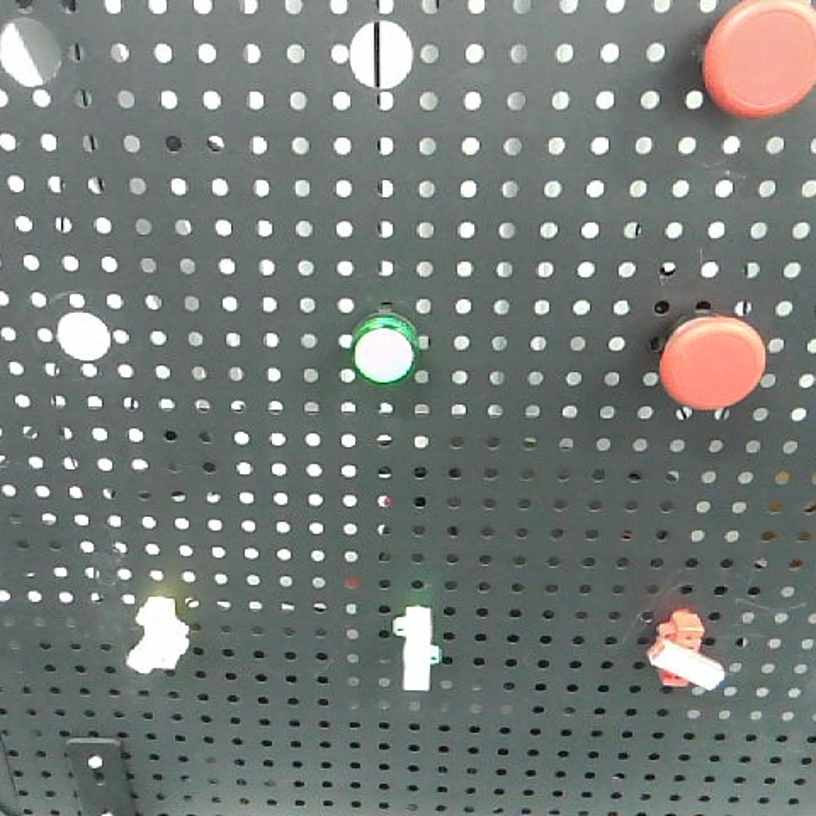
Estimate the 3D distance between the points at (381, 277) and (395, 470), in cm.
8.8
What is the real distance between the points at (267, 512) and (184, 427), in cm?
5.6
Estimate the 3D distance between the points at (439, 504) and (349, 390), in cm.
6.9
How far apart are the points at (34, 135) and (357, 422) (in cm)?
17.0
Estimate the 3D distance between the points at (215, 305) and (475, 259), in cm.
10.7
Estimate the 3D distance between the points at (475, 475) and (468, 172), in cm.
13.2
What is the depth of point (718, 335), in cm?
31.7
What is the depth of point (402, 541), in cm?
38.9
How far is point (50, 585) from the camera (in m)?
0.417
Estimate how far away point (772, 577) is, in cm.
39.2
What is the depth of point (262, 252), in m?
0.330
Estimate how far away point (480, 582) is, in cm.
39.6
